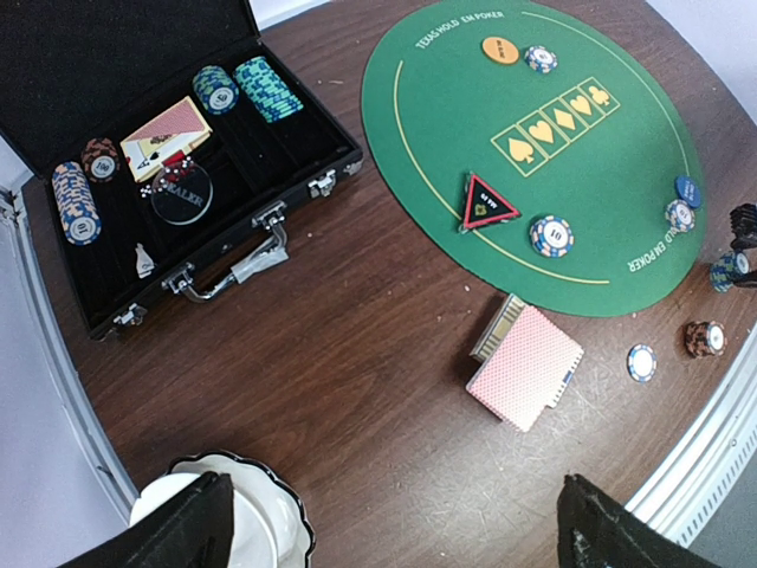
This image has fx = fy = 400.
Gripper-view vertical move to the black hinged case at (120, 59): up
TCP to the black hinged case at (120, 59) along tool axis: 300 mm
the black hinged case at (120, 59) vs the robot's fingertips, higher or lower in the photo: higher
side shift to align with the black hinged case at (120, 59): left: 278 mm
